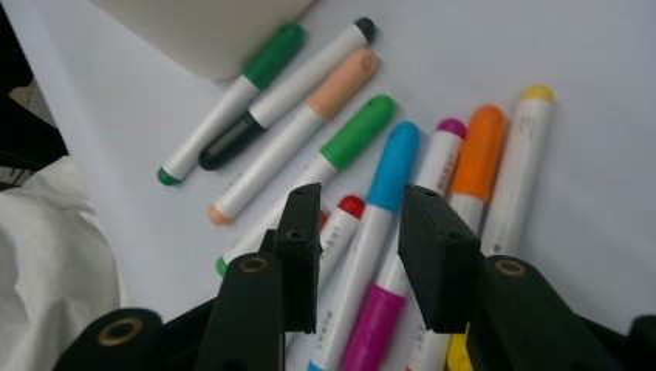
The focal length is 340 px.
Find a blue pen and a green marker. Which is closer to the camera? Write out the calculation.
Blue pen: at (399, 152), depth ≈ 16.7 cm
Green marker: at (280, 50), depth ≈ 21.2 cm
Comparison: 16.7 < 21.2
Answer: blue pen
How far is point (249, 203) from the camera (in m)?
0.20
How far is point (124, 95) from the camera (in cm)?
27.1
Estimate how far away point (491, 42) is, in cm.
18.0
